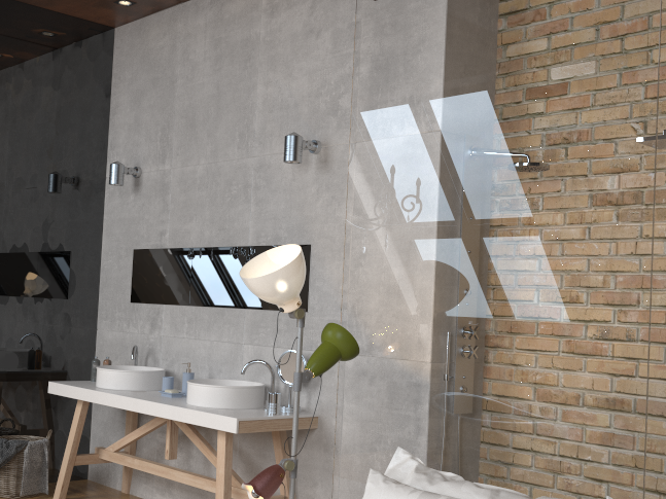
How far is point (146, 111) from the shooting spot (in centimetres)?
642

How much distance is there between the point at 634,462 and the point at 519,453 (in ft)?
1.44

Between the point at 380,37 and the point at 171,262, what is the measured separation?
2644mm

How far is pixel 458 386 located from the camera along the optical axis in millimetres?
3497

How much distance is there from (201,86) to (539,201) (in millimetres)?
3230

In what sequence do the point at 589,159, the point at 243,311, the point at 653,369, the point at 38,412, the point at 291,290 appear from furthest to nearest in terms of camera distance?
1. the point at 38,412
2. the point at 243,311
3. the point at 291,290
4. the point at 589,159
5. the point at 653,369

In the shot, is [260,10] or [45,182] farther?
[45,182]

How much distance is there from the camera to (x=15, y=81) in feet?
20.6

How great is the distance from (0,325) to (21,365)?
1.06 feet

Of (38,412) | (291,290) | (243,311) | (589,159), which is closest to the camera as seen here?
(589,159)

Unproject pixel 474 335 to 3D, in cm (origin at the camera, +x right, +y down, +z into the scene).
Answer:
(53, 33, 347)

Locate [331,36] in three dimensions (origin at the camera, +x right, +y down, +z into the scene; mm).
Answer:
(-7, -1183, 5107)

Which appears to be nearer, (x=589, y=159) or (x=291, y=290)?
(x=589, y=159)

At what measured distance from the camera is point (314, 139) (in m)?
5.14

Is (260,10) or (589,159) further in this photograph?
(260,10)

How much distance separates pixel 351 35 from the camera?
16.4 ft

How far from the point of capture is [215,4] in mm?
5929

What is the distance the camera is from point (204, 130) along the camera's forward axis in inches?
233

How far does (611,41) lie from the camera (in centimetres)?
316

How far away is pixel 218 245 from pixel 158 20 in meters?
1.81

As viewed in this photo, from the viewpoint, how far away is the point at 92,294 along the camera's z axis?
666cm

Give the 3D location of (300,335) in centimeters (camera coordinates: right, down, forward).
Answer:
(-13, 34, 363)

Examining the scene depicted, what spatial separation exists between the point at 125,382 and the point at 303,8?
2502 millimetres
